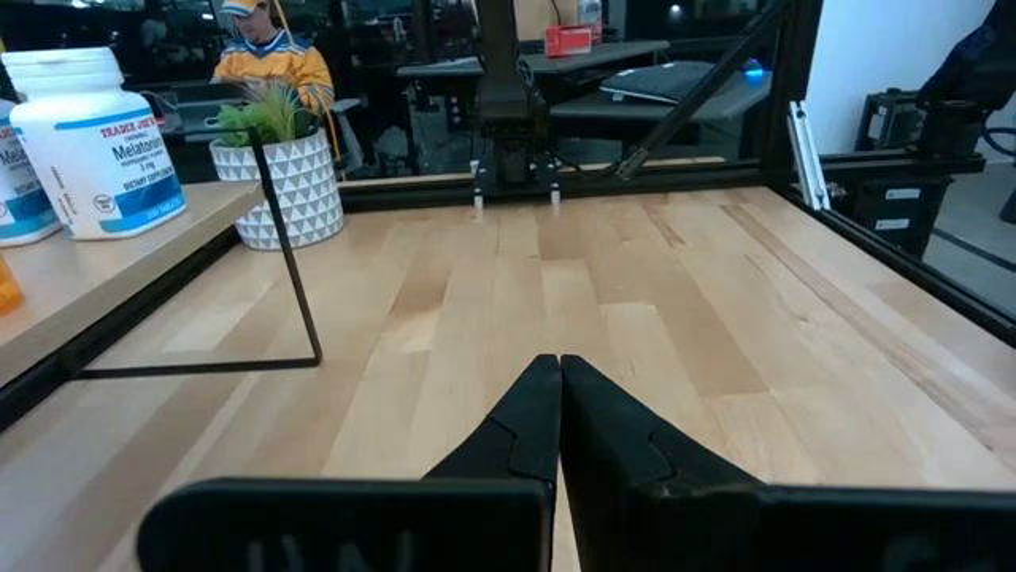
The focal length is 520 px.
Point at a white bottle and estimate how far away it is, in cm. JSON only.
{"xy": [86, 127], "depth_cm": 22.5}
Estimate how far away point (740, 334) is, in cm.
40.1
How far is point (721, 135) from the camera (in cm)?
87.4
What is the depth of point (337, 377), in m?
0.388
